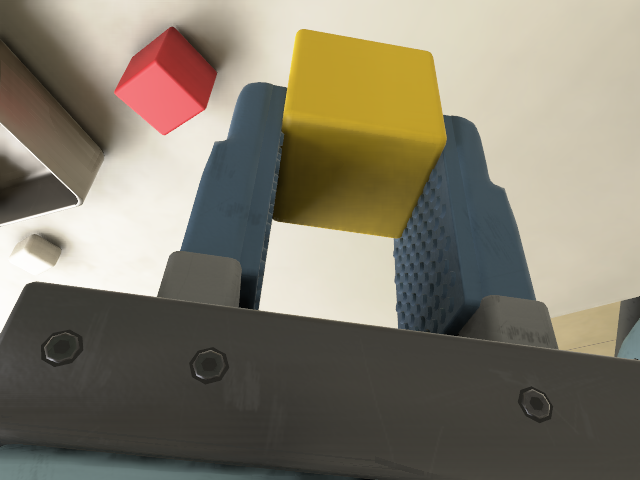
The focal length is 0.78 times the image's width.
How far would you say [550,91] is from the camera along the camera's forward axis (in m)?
0.286

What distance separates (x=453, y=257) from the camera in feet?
0.304

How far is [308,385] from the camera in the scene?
6.3 centimetres

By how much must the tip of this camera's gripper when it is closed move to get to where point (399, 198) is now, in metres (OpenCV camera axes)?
(0.012, 0.011, -0.012)

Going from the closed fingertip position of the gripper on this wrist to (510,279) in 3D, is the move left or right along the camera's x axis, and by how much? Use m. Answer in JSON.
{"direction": "right", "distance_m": 0.026}

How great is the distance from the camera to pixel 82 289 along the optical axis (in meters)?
0.066

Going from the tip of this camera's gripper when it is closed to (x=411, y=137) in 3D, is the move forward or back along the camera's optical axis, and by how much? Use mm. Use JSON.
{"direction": "back", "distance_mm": 26}

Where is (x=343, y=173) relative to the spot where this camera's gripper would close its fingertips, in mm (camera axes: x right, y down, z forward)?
(-2, 6, -17)

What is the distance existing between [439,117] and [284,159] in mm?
35

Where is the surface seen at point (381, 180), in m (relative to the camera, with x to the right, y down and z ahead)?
(0.014, -0.014, 0.114)

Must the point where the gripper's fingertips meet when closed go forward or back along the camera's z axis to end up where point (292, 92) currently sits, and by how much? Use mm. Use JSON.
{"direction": "back", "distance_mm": 24}

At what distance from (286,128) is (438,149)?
0.032 m

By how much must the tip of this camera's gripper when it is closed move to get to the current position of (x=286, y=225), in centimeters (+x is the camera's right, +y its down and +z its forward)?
(-3.3, 1.0, 26.0)

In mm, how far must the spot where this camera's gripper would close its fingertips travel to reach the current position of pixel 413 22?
163

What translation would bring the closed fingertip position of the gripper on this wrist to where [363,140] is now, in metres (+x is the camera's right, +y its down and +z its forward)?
(0.002, 0.000, -0.025)

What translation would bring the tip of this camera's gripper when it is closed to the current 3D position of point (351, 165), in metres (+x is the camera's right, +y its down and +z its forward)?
(0.000, 0.004, -0.019)

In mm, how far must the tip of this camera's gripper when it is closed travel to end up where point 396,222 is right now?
21

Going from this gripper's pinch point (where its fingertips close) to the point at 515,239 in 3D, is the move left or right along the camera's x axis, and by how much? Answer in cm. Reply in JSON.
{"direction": "right", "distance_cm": 3.0}

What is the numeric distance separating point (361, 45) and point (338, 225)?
0.145 ft

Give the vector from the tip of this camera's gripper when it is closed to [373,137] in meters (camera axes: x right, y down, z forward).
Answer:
(0.004, 0.000, -0.025)
